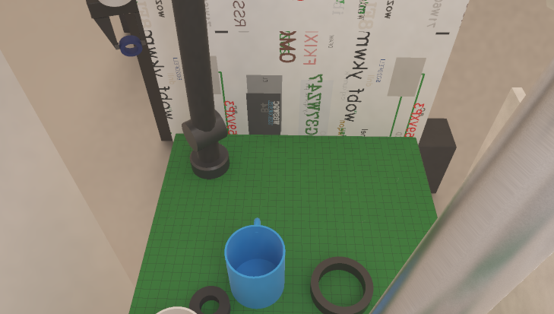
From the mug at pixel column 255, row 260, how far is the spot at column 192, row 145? 249 mm.
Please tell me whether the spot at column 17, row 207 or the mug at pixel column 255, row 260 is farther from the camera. The spot at column 17, row 207.
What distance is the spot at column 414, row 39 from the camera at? 776 mm.
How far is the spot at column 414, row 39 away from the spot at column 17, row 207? 866 mm.
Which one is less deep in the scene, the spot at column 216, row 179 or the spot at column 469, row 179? The spot at column 469, row 179.
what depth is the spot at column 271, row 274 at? 617 mm.
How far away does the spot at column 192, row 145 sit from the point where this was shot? 816 mm.
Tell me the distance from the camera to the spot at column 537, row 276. 767 mm.
